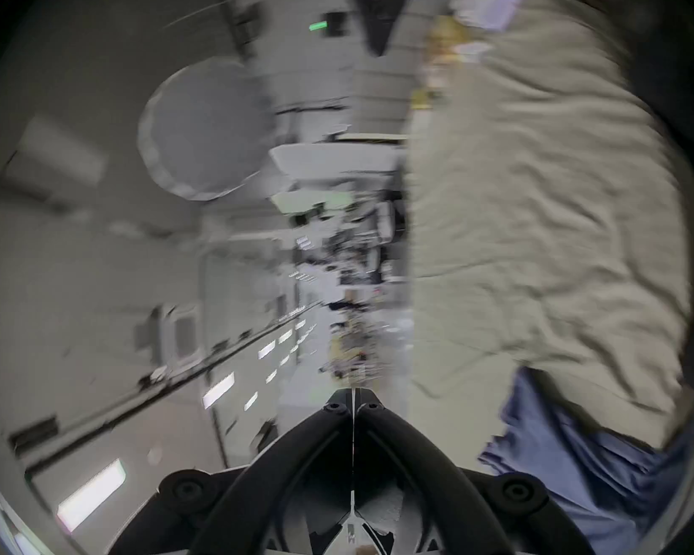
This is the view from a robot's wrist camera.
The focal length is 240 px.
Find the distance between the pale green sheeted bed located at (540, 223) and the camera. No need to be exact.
I'd say 12 in.
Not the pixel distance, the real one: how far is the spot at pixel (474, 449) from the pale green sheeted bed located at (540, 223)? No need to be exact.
My estimate is 27 in.
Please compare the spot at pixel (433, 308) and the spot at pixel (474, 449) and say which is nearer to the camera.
The spot at pixel (474, 449) is nearer the lens.
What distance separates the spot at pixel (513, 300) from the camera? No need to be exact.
It's about 16 in away.
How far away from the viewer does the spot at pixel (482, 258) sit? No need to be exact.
21 in.
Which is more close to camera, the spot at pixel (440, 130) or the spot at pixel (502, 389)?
The spot at pixel (502, 389) sits closer.
